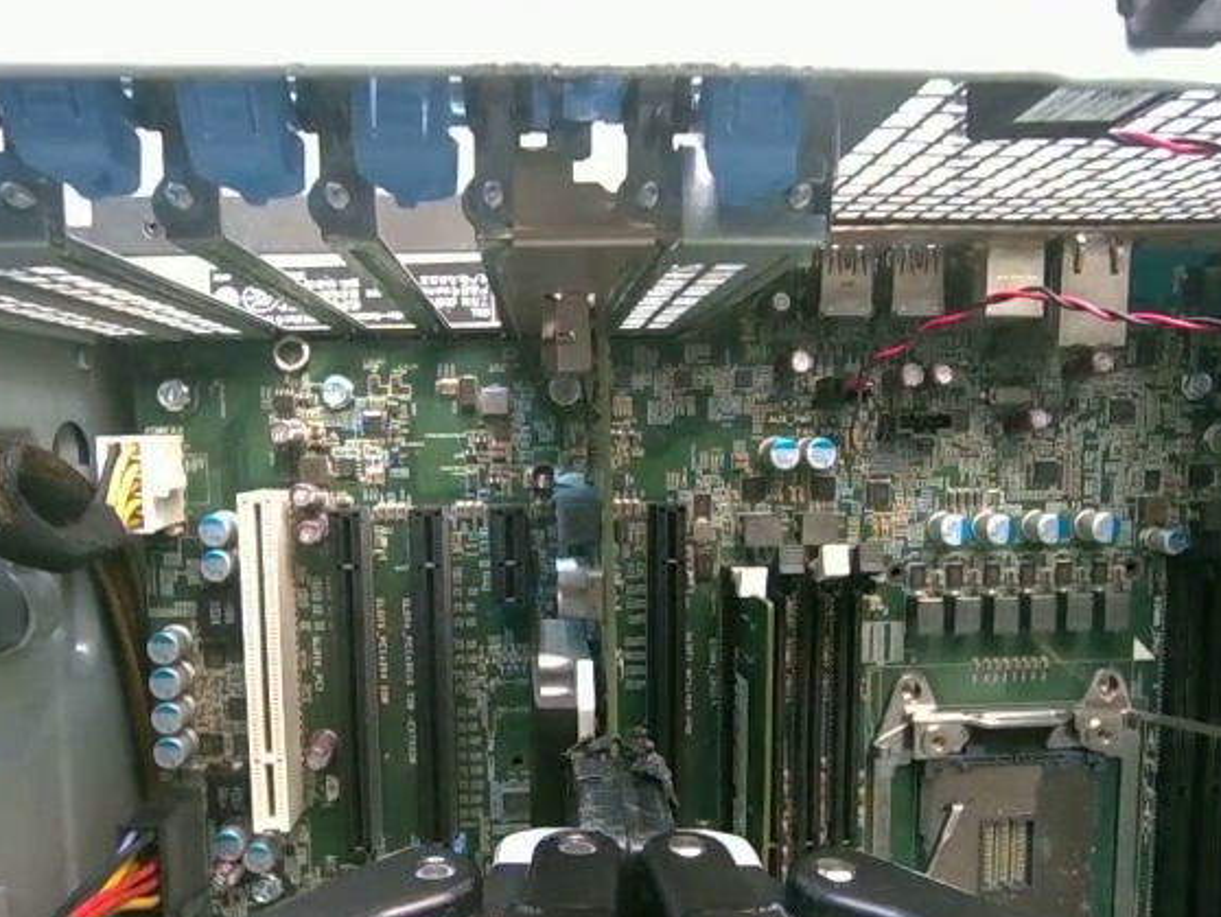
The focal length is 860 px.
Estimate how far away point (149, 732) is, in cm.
22.2
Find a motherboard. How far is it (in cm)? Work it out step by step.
Pixel: (850, 581)
Edges: (149, 584), (1162, 616)
Size in the image = √((1162 - 149)² + (616 - 584)²) = 1014 px
Real size ≈ 27.3 cm
Depth = focal length × real size / size in the image = 860 × 27.3 / 1014 = 23.2 cm
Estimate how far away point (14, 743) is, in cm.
18.0
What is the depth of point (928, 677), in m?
0.23
